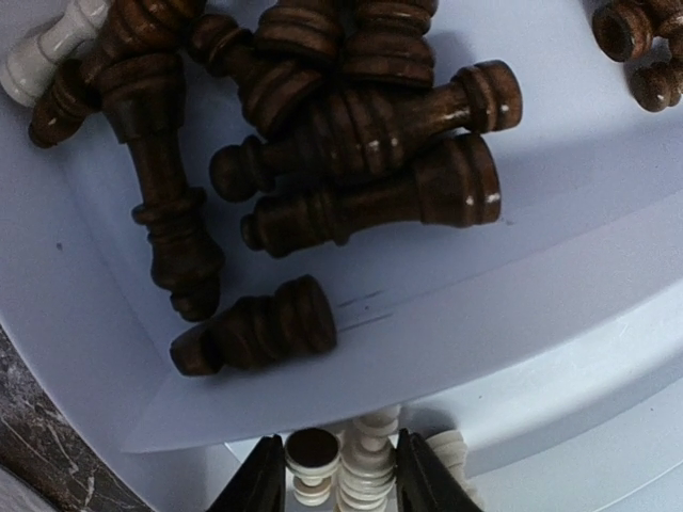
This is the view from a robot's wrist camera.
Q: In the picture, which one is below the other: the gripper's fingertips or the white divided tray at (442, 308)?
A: the gripper's fingertips
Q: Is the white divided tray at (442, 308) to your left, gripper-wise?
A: no
